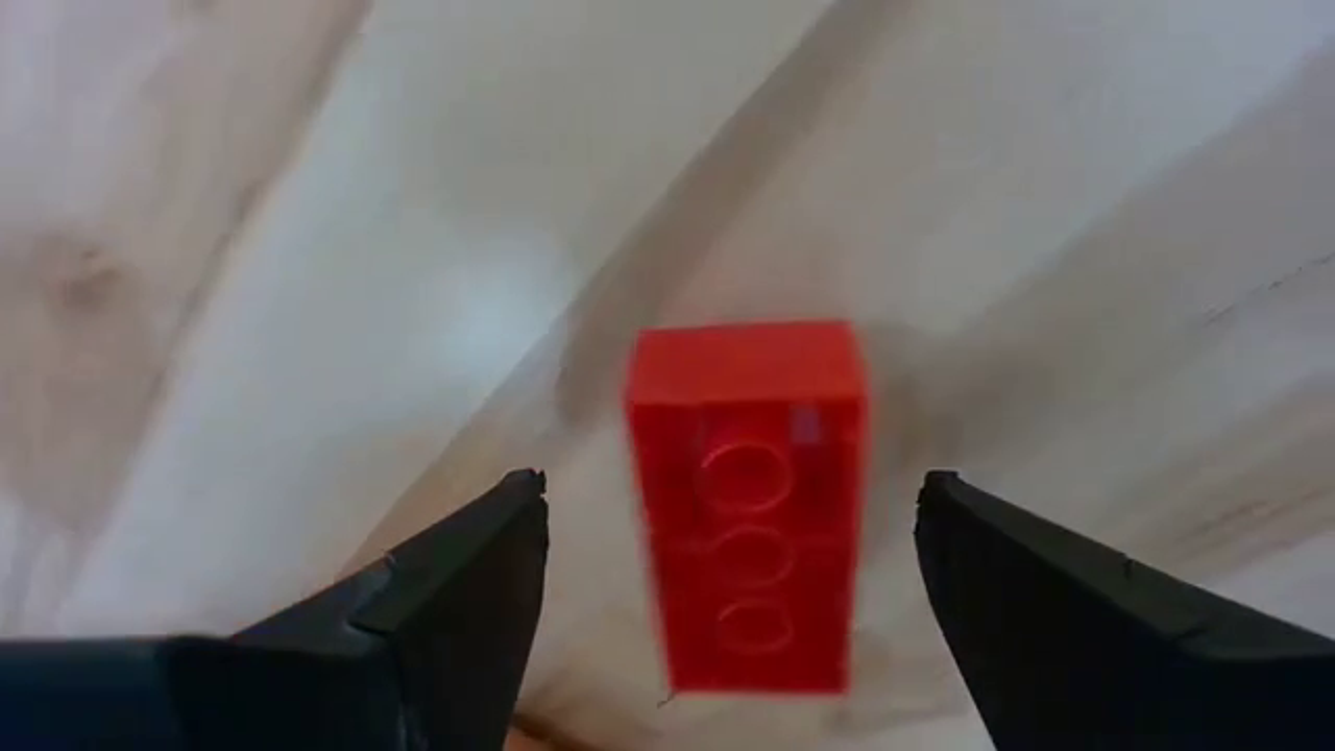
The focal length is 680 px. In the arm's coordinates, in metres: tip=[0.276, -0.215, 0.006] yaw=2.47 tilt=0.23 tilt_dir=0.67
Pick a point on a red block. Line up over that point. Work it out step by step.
Red block: at (745, 501)
Spot straight below the gripper: (735, 499)
Offset right in the picture ≈ 0.000 m
Offset up in the picture ≈ 0.009 m
Picture right, in the arm's axes = (cos(yaw), sin(yaw)) = (cos(2.47), sin(2.47)) = (-0.783, 0.622)
Picture up, in the arm's axes = (-sin(yaw), cos(yaw)) = (-0.622, -0.783)
Move = offset right × picture right + offset up × picture up = 0.000 × (-0.783, 0.622) + 0.009 × (-0.622, -0.783) = (-0.006, -0.007) m
New position = tip + move = (0.276, -0.215) + (-0.006, -0.007) = (0.270, -0.222) m
Distance to move = √((-0.006)² + (-0.007)²) = 0.009 m
Already lined up (within 0.02 m)? 0.009 < 0.02, so yes
